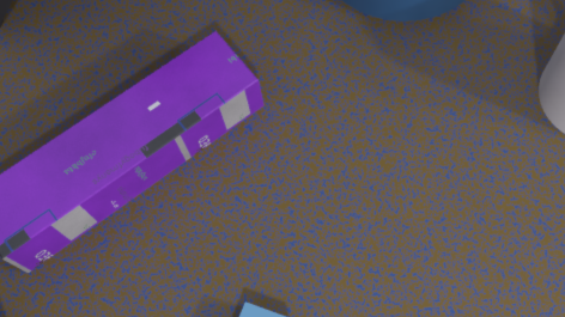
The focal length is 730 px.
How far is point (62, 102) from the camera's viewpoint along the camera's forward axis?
1.556 ft

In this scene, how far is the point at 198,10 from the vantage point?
0.493m

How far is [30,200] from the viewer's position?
0.412 metres

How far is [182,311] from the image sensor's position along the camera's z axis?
420mm

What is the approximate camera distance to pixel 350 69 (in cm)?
46.9

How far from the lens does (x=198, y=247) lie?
43.3cm
